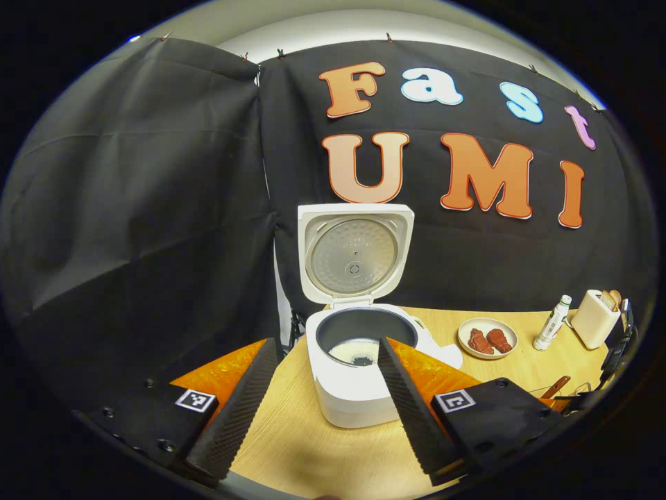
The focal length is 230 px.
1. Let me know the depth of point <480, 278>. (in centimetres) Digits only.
67.9
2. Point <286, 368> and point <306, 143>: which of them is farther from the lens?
point <306, 143>
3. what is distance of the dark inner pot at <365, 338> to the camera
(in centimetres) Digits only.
51.2
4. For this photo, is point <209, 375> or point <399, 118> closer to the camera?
point <209, 375>
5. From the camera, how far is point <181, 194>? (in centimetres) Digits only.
51.0
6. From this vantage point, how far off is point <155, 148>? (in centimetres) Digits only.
39.2
